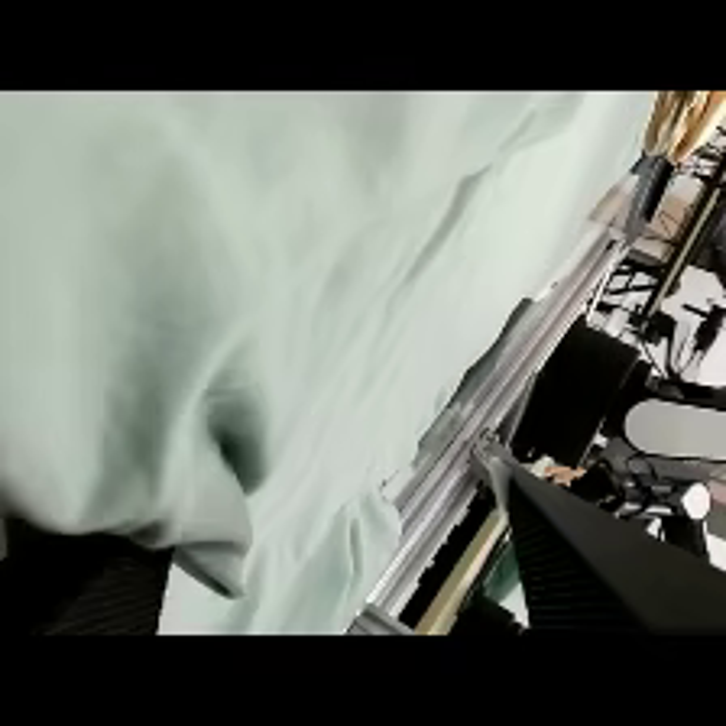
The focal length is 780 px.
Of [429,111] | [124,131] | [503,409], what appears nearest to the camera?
[124,131]

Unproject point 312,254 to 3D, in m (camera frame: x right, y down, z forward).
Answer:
(-0.007, -0.035, 0.224)

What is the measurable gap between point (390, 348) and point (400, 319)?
1.6 centimetres

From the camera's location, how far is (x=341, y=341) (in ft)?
0.93

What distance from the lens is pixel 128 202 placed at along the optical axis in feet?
0.48

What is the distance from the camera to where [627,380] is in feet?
2.37

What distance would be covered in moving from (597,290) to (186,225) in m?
0.80

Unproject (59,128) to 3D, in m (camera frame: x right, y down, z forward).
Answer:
(-0.044, -0.039, 0.123)

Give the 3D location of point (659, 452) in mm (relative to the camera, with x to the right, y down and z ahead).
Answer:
(301, 72, 728)

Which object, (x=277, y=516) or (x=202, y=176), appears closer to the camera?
(x=202, y=176)

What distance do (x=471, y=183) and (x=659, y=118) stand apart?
1.953ft

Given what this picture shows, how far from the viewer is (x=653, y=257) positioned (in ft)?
10.07

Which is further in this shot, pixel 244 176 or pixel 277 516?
pixel 277 516

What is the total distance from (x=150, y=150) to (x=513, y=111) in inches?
8.39

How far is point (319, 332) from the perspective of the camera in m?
0.26

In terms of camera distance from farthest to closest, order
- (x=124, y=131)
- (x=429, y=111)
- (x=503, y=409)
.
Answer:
(x=503, y=409) → (x=429, y=111) → (x=124, y=131)

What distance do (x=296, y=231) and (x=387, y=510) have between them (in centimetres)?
28.5

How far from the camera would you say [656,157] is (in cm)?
89.1

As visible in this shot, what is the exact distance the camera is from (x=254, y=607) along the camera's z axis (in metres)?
0.35

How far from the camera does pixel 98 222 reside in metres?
0.14

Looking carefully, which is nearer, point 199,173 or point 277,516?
point 199,173

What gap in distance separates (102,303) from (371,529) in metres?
0.32

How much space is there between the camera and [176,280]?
17.0 cm
